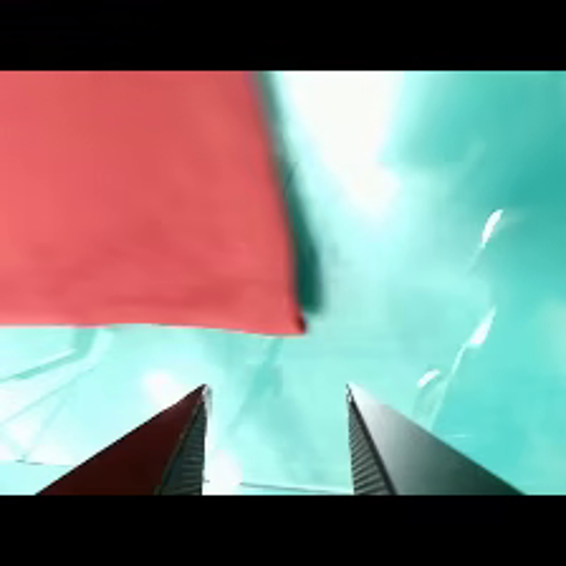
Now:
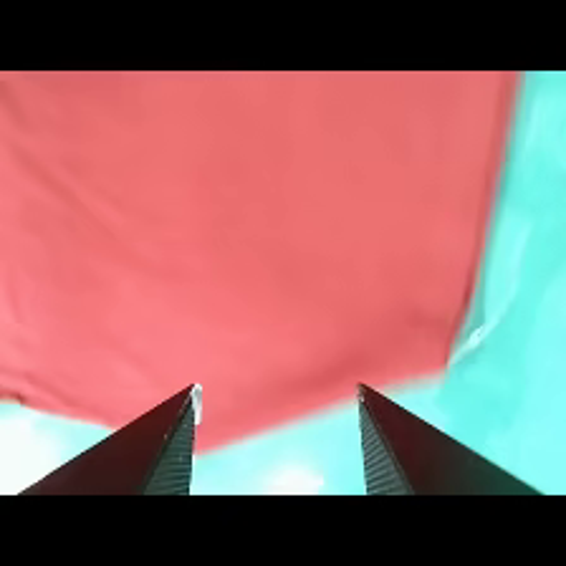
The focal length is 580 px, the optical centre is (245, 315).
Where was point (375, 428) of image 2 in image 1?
on the gripper
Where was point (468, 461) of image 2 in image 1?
on the gripper
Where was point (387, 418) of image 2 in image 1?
on the gripper
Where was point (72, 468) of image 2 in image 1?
on the gripper
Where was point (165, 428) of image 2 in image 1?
on the gripper
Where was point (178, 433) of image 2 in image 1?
on the gripper
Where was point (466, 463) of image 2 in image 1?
on the gripper
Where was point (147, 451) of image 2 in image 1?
on the gripper
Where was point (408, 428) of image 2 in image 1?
on the gripper
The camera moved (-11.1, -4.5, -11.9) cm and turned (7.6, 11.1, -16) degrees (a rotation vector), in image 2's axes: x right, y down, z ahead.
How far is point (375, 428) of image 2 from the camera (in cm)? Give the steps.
In image 1: it moves with the camera, so can't triangulate
Depth by eye ≈ 14.8 cm
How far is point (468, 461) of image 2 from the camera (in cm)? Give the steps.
In image 1: it moves with the camera, so can't triangulate
Depth by eye ≈ 12.0 cm
